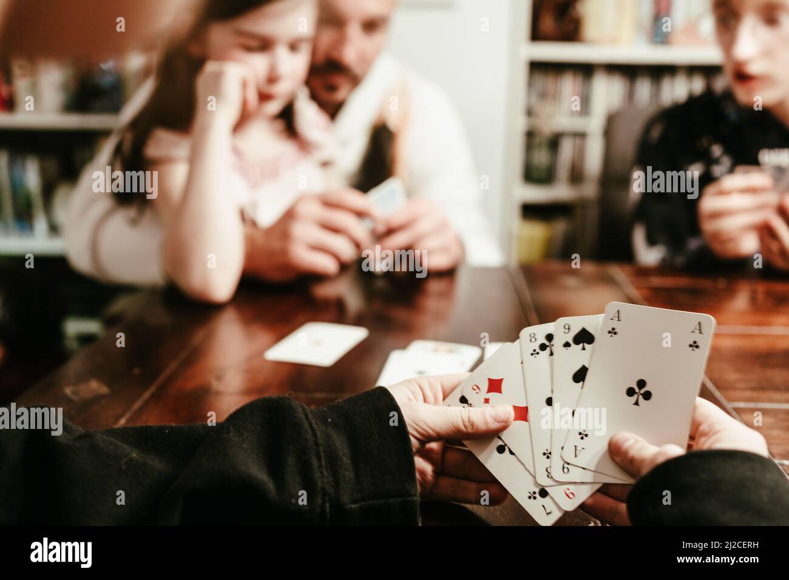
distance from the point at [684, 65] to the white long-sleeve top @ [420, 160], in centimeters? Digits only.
50

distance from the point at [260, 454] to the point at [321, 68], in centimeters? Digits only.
81

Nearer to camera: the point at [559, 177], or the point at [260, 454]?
point at [260, 454]

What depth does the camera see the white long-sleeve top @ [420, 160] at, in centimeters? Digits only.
130

